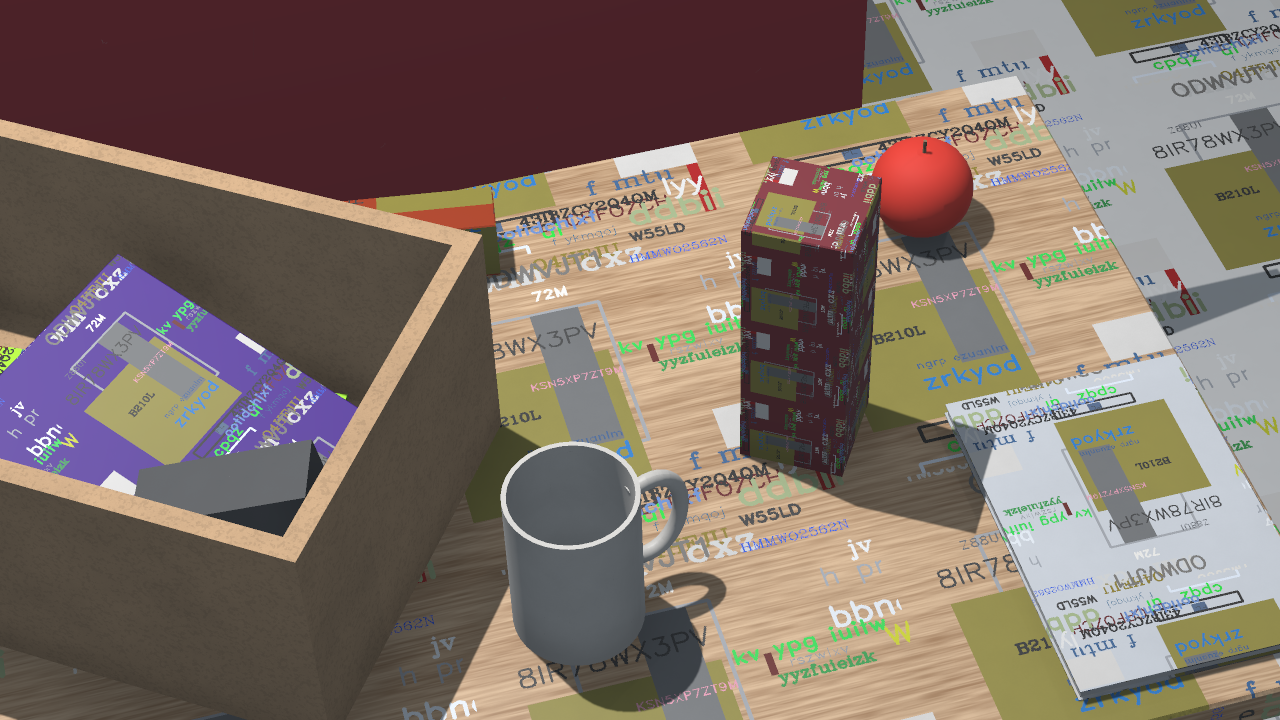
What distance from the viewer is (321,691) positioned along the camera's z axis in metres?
1.422

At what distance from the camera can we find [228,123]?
212.7cm

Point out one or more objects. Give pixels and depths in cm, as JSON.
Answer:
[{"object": "box", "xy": [807, 313], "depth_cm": 149.0}]

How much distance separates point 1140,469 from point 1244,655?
5.71 inches

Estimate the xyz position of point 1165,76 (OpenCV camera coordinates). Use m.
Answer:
(0.638, -0.344, 3.075)

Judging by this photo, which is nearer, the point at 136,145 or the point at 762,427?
the point at 762,427

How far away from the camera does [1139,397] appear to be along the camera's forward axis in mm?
1615

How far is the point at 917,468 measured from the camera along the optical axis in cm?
159.1

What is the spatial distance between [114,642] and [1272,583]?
68.4 cm

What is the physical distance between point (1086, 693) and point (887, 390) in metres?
0.261

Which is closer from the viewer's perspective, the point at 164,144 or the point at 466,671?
the point at 466,671

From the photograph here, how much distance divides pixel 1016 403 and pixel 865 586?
0.173 meters

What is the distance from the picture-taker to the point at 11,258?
1659mm

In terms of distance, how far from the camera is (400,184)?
2228 millimetres

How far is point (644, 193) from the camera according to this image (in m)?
1.768

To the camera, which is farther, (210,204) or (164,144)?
(164,144)

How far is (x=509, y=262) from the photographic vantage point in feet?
5.659

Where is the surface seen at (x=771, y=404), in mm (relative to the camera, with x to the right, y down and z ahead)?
(81, 27, 1558)
